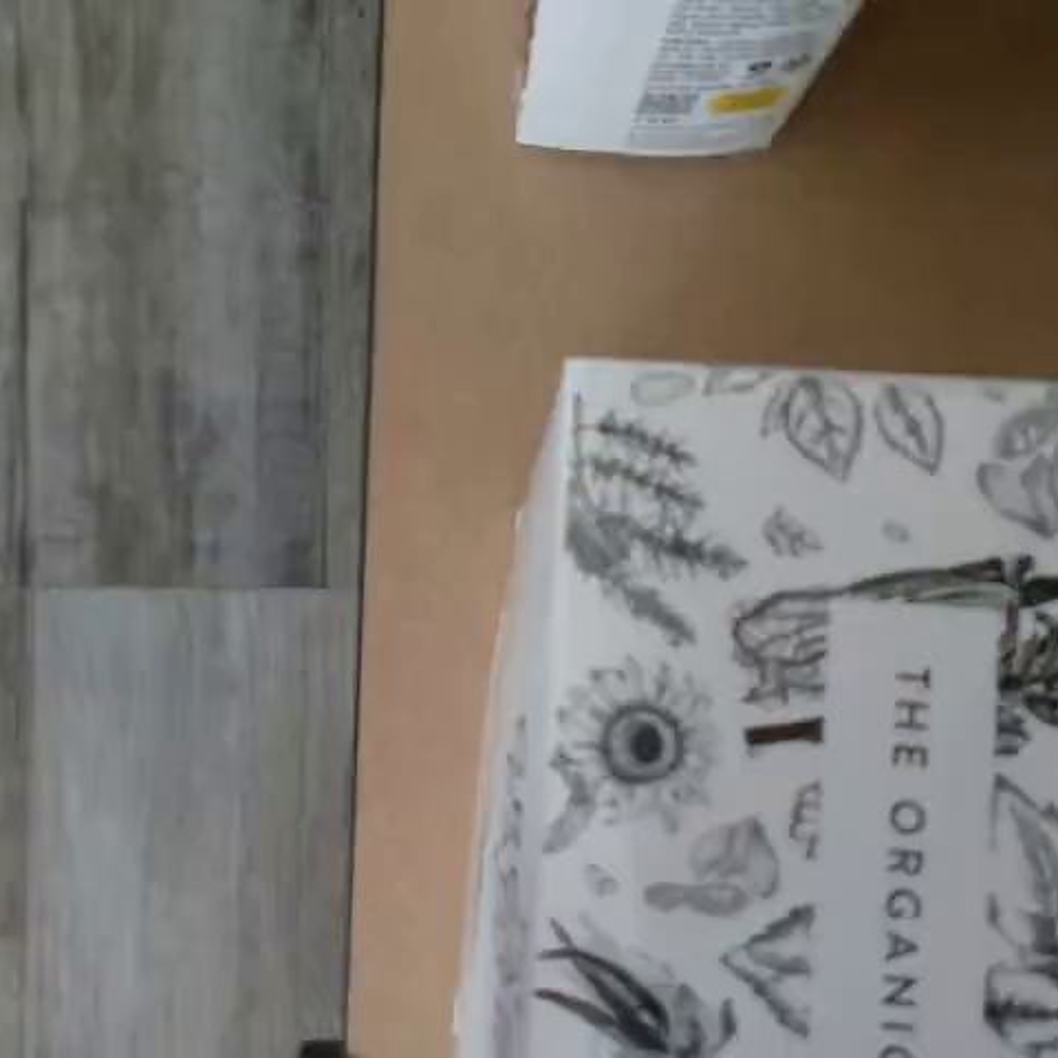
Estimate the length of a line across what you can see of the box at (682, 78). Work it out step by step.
True span: about 5.7 cm
Edges: (525, 78), (812, 78)
Span in pixels = 812 - 525 = 287 px
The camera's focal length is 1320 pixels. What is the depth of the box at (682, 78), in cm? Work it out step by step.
Distance = focal length * true span / span in pixels = 1320 * 5.7 / 287 = 26.2 cm
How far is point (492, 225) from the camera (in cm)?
30.7
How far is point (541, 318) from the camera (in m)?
0.31
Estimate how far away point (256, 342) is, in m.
0.38
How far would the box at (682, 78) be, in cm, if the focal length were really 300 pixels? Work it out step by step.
Distance = focal length * true span / span in pixels = 300 * 5.7 / 287 = 6.0 cm
